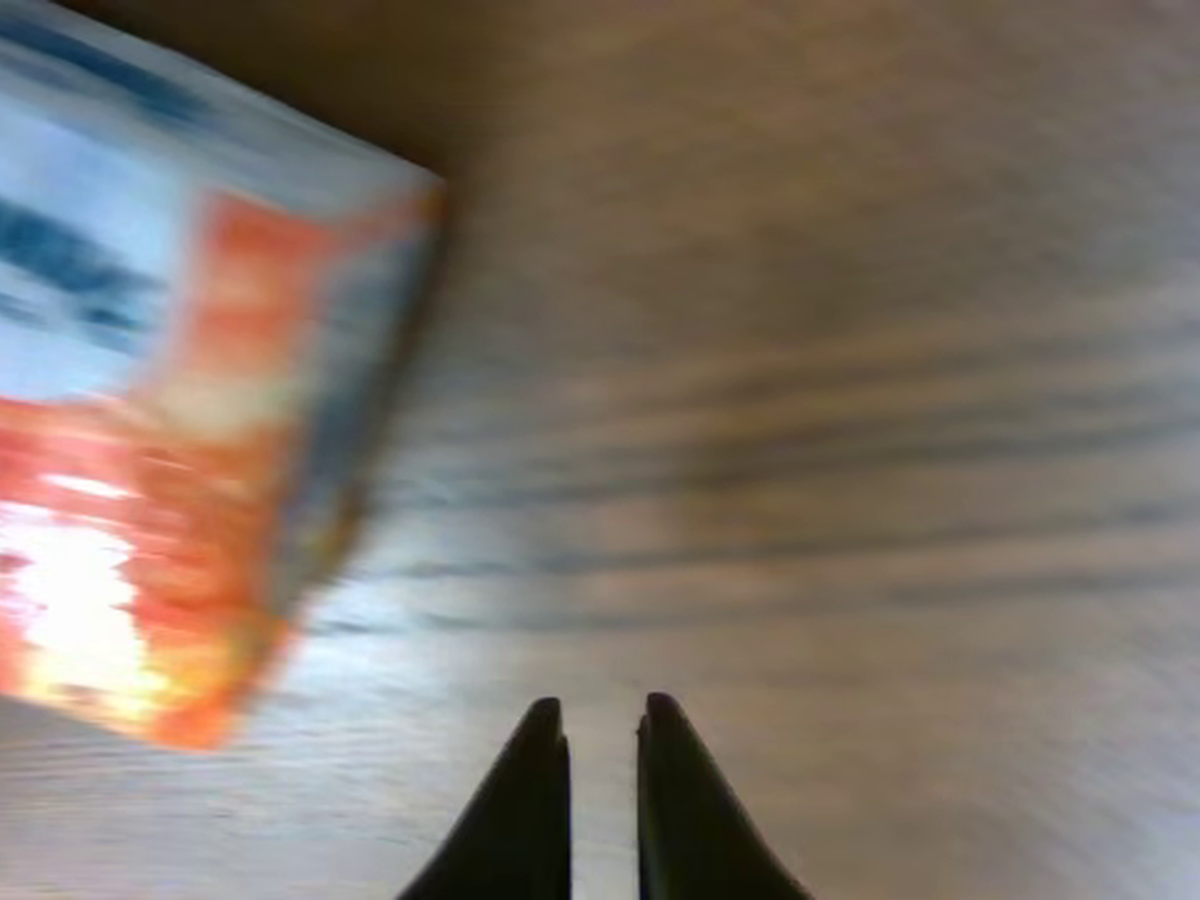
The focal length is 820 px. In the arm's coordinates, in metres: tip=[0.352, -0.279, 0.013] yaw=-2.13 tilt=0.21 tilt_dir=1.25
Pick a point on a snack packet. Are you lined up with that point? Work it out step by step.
Snack packet: at (116, 251)
Where the gripper would land: (629, 640)
Gap right in the picture ≈ -0.050 m
Gap up in the picture ≈ 0.054 m
Picture right, in the arm's axes = (cos(yaw), sin(yaw)) = (cos(-2.13), sin(-2.13)) = (-0.531, -0.848)
Picture up, in the arm's axes = (-sin(yaw), cos(yaw)) = (0.848, -0.531)
Move = gap right * picture right + gap up * picture up = -0.050 * (-0.531, -0.848) + 0.054 * (0.848, -0.531) = (0.072, 0.014) m
Goal = tip + move = (0.352, -0.279) + (0.072, 0.014) = (0.424, -0.265) m
Length of the move = sqrt(0.072^2 + 0.014^2) = 0.073 m
Lined up (within 0.02 m)? 0.073 >= 0.02, so no
